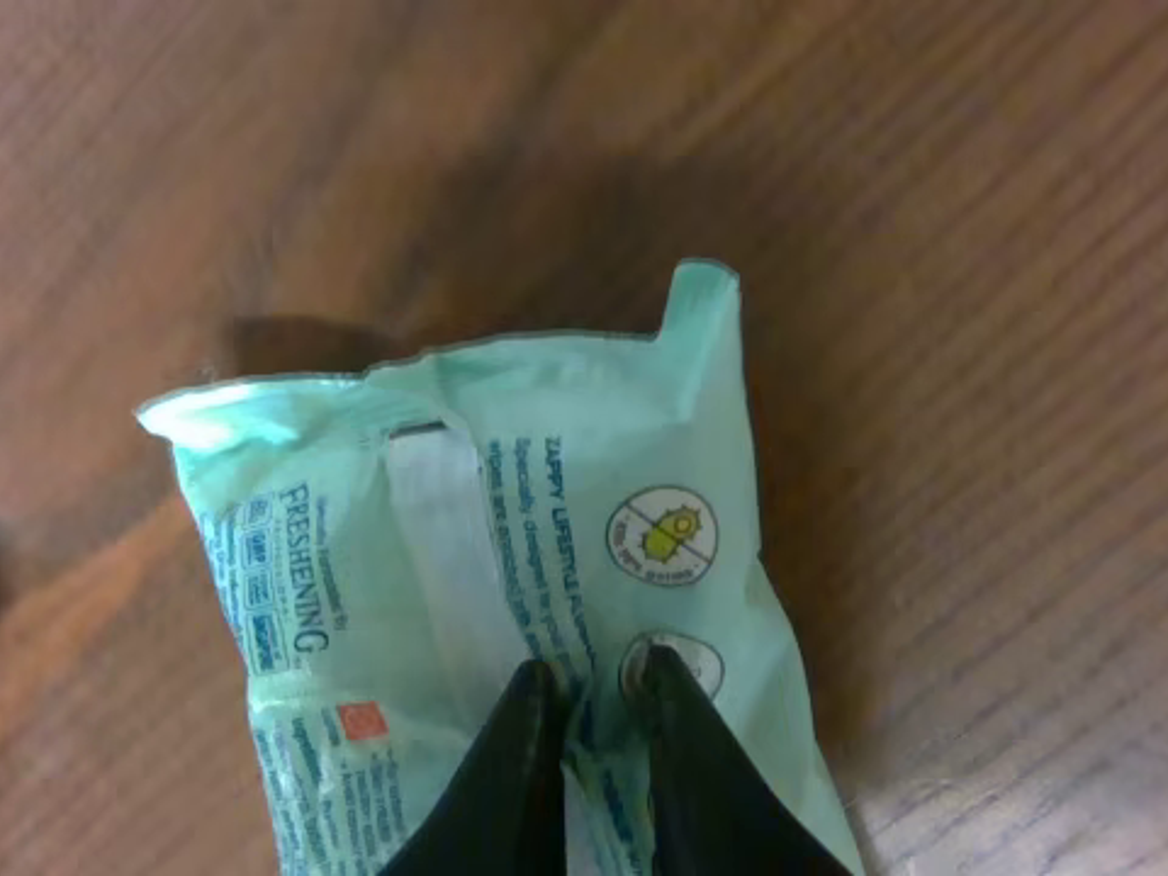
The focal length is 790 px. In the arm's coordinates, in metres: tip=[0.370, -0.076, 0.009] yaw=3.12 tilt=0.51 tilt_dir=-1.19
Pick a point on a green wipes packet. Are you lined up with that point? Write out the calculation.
Green wipes packet: at (473, 507)
Spot straight below the gripper: (576, 722)
Offset right in the image: about -0.013 m
Offset up in the image: about 0.026 m
Image right, in the arm's axes = (cos(yaw), sin(yaw)) = (cos(3.12), sin(3.12)) = (-1.000, 0.022)
Image up, in the arm's axes = (-sin(yaw), cos(yaw)) = (-0.022, -1.000)
Move = offset right * image right + offset up * image up = -0.013 * (-1.000, 0.022) + 0.026 * (-0.022, -1.000) = (0.012, -0.026) m
New position = tip + move = (0.370, -0.076) + (0.012, -0.026) = (0.382, -0.102) m
Distance to move = sqrt(0.012^2 + (-0.026)^2) = 0.029 m
Lined up (within 0.02 m)? 0.029 >= 0.02, so no
